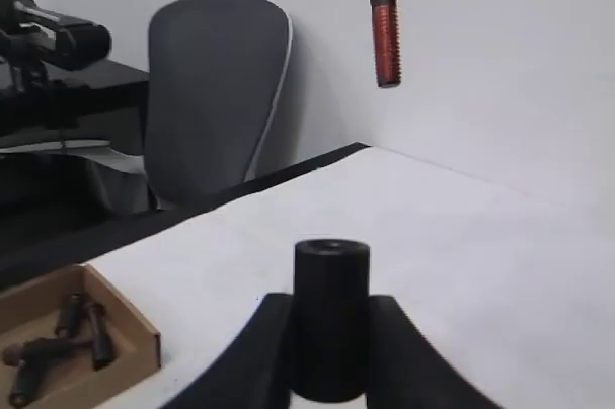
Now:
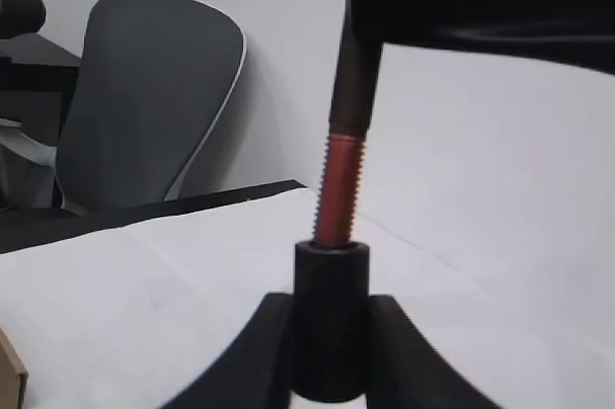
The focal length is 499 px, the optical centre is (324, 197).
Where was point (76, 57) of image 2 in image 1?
[144, 72]
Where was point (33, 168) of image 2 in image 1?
[127, 178]
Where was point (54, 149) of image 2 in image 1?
[141, 157]
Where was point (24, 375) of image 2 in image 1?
[158, 335]
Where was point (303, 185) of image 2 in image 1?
[367, 145]
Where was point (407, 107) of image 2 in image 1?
[455, 48]
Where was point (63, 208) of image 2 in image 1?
[159, 208]
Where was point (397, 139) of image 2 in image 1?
[451, 81]
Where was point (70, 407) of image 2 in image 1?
[198, 358]
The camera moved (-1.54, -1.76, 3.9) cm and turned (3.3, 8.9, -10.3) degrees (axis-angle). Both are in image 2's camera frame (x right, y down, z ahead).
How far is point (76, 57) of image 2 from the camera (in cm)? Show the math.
Same point in image 1: (144, 72)
Lens distortion: small
Corrected for the turn = (144, 72) rotated by (-3.3, -8.9, 10.3) degrees = (79, 56)
Shift in x = 79 - 76 = 3 px, too small to triangulate
Depth: about 136.1 cm
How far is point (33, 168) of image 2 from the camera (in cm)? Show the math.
Same point in image 1: (127, 178)
Lens distortion: small
Corrected for the turn = (127, 178) rotated by (-3.3, -8.9, 10.3) degrees = (36, 161)
Shift in y = 161 - 168 = -7 px, too small to triangulate
Depth: about 166.1 cm
